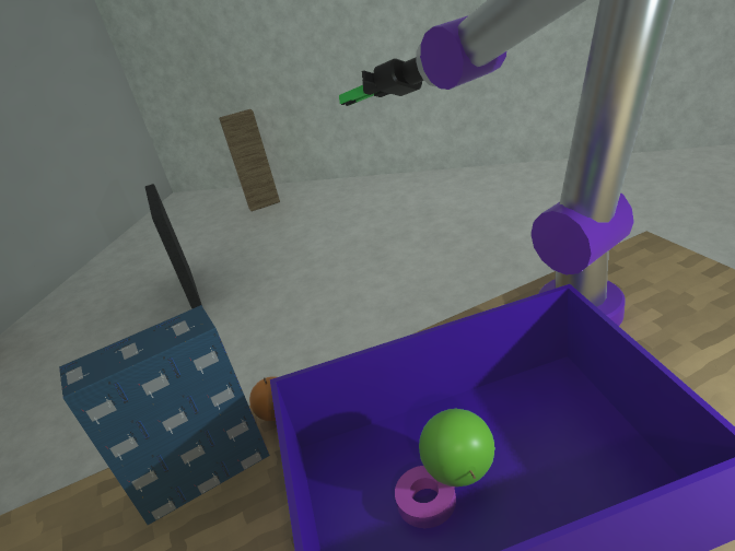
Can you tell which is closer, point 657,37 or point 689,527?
point 689,527

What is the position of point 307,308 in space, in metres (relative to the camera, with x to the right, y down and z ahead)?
(-0.252, 0.142, 2.328)

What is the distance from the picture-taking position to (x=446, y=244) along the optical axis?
2.571 metres

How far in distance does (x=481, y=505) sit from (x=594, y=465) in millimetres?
137

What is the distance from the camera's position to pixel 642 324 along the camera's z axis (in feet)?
2.573

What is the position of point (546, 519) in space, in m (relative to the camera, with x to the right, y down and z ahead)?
(0.186, 0.255, 0.559)

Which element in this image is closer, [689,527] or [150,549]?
[689,527]

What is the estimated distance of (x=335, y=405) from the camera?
0.690 m

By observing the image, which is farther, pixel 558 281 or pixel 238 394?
pixel 558 281

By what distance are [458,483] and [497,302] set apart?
39.3cm

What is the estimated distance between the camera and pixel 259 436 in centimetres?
69.2

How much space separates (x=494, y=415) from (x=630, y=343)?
19.4cm

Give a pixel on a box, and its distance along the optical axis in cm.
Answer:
(165, 412), 61.3 cm

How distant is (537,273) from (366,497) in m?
1.764

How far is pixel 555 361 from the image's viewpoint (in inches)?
29.57

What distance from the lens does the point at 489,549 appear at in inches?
21.49

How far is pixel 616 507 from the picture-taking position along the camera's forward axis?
17.07 inches

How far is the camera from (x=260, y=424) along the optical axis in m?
0.764
